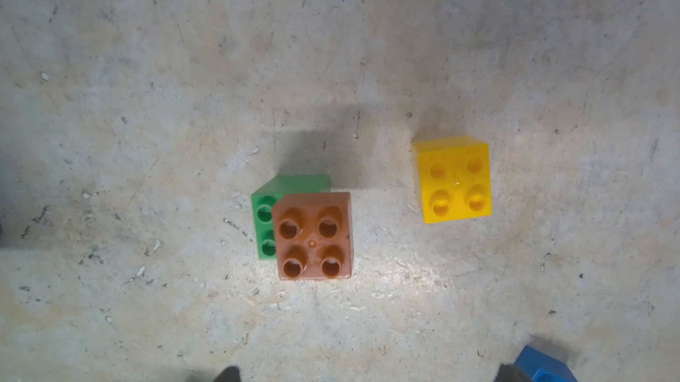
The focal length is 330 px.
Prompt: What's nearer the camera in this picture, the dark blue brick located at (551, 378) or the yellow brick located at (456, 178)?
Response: the yellow brick

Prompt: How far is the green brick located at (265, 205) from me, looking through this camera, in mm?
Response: approximately 150 millimetres

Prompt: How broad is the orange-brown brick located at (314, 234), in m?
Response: approximately 0.031 metres

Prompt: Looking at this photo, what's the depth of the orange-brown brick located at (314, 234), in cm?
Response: approximately 13.7 centimetres

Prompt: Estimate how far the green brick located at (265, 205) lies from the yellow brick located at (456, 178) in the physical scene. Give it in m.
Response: approximately 0.088 metres

